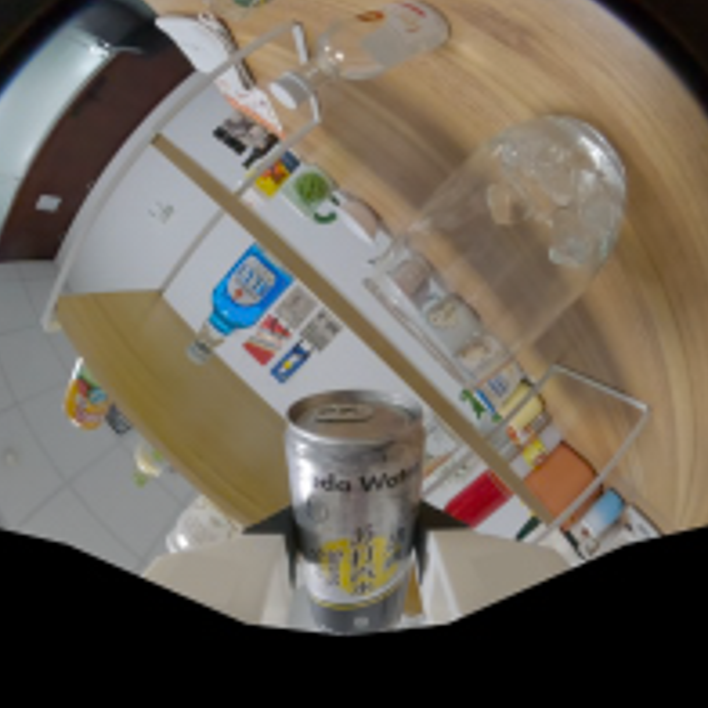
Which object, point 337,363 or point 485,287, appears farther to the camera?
point 337,363

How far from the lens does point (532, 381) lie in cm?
57.4

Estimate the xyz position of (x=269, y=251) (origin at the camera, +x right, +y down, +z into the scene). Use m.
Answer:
(-0.049, -0.060, 0.172)

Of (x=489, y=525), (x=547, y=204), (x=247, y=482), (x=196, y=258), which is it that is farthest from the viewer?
(x=196, y=258)

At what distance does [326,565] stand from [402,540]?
0.030 m

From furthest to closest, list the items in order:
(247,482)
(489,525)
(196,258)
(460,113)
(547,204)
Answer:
(196,258)
(489,525)
(247,482)
(460,113)
(547,204)

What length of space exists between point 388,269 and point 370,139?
284 mm

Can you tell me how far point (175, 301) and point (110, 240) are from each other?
3.069 feet

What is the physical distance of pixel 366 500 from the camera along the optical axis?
0.302ft

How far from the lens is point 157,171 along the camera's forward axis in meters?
1.794

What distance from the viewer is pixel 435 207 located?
0.322 feet

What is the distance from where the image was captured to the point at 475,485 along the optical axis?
0.250 meters

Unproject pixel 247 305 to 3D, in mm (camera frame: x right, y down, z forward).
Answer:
(-69, -32, 196)

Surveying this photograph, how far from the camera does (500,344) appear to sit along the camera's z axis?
9.4 centimetres

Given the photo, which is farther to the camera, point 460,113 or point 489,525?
point 489,525

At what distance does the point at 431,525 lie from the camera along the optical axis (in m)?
0.101

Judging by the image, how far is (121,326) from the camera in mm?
250

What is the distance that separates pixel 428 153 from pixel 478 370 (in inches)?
9.19

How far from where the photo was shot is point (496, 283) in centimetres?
8.6

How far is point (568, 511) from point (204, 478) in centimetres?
31.7

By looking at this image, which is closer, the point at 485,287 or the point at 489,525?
the point at 485,287

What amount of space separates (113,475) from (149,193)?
204.6 centimetres

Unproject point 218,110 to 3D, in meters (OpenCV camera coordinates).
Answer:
(-1.034, -1.892, 1.698)
